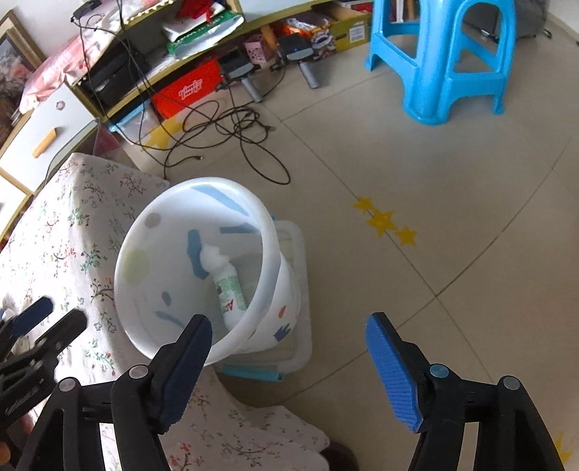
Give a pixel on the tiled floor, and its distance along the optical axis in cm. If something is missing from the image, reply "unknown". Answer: (434, 174), 47.2 cm
